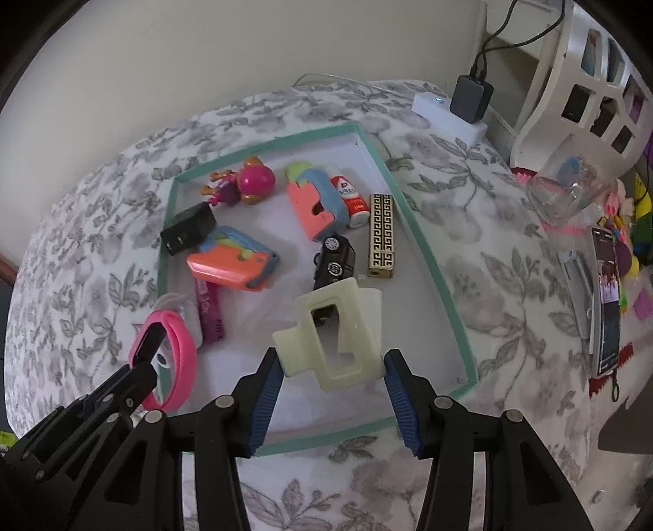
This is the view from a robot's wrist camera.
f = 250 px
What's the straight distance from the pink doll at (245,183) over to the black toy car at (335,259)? 0.125m
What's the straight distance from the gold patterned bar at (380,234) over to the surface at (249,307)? 0.125m
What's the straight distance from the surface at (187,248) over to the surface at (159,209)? 0.140m
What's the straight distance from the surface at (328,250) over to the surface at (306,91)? 0.362m
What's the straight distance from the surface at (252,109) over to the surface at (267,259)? 0.324m
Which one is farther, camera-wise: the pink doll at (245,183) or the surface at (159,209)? The surface at (159,209)
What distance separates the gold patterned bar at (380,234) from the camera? 0.203m
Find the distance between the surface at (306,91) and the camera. 0.344m
